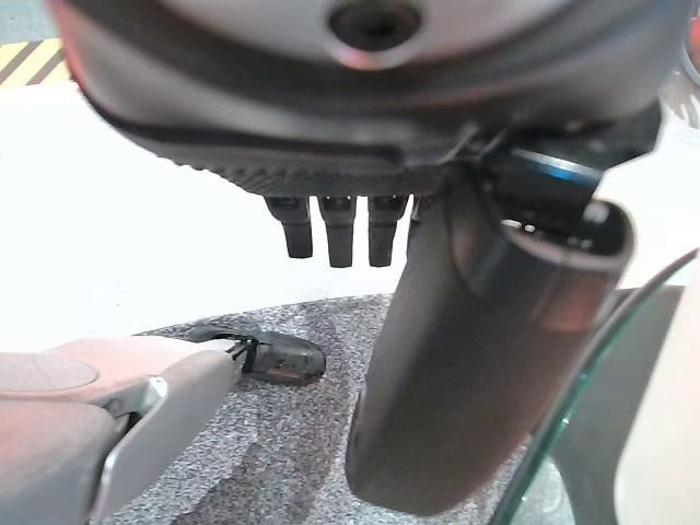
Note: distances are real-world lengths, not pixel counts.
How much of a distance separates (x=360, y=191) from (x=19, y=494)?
160mm

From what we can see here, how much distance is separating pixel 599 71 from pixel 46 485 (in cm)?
20.5

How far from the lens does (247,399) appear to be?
0.48 meters

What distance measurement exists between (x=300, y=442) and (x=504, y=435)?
475 mm

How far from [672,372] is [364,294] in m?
0.41

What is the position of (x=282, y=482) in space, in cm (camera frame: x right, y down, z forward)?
(-11.4, 28.3, 46.9)

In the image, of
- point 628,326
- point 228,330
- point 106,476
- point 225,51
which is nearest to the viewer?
point 225,51

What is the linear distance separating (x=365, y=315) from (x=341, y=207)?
40.3 centimetres

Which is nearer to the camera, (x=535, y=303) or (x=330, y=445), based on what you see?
(x=535, y=303)

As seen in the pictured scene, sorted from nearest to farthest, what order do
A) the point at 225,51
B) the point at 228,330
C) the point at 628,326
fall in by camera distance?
1. the point at 225,51
2. the point at 628,326
3. the point at 228,330

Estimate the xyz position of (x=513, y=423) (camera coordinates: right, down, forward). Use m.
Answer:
(0.030, 0.029, 0.068)

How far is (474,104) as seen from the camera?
0.157 ft

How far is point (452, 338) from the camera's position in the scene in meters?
0.06

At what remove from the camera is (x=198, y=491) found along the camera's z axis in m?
0.45

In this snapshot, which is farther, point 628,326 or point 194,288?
point 194,288

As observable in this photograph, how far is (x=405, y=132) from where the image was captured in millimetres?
52

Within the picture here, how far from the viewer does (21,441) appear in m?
0.13

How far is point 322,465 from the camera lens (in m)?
0.48

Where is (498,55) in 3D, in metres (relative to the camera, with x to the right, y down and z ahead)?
(0.017, -0.029, 0.042)

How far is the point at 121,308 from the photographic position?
476mm

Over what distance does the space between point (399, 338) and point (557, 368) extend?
0.03 m

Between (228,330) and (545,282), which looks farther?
(228,330)

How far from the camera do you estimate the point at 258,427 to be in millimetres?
477
